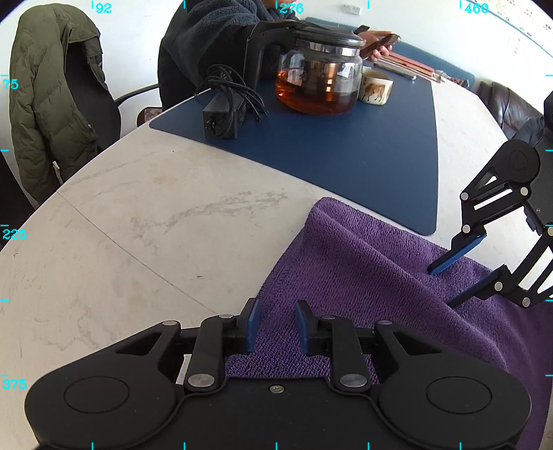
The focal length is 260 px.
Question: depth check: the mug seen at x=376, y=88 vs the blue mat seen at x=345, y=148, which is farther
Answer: mug

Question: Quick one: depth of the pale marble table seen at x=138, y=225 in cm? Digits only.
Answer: 20.3

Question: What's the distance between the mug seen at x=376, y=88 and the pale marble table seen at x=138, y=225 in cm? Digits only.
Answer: 44.0

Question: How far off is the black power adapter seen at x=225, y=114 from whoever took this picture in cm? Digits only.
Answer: 26.0

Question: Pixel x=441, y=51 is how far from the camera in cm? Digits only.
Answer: 159.9

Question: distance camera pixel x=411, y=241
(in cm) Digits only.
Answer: 21.4

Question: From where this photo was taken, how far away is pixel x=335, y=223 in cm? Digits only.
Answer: 20.4

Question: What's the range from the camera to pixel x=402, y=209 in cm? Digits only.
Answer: 24.0

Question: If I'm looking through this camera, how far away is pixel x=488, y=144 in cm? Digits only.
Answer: 42.7

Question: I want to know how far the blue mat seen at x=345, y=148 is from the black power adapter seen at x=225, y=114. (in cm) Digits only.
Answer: 14.9

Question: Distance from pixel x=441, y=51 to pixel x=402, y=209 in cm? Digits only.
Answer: 265.6

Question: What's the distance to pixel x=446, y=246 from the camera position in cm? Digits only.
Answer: 21.8

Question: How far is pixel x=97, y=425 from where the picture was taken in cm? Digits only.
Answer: 3.5

